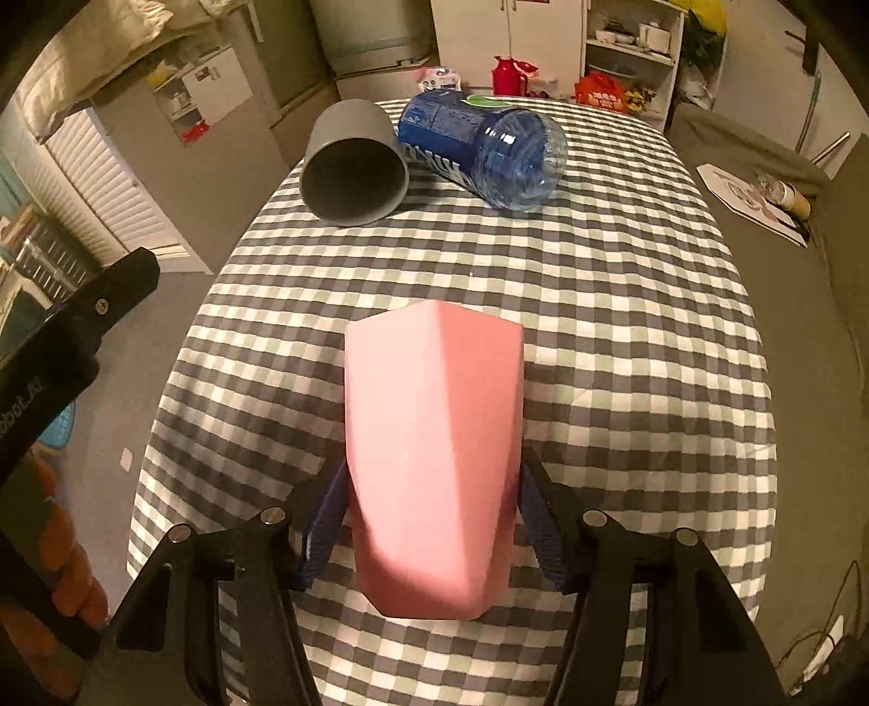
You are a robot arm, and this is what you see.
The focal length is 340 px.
Q: Does the grey cylindrical tumbler at pixel x=354, y=170 fail to be nearer the camera than the pink hexagonal cup at pixel x=433, y=373?
A: yes
Q: After turning the picture upside down, would the grey cylindrical tumbler at pixel x=354, y=170 end up nearer the bottom edge than the pink hexagonal cup at pixel x=433, y=373?
A: yes
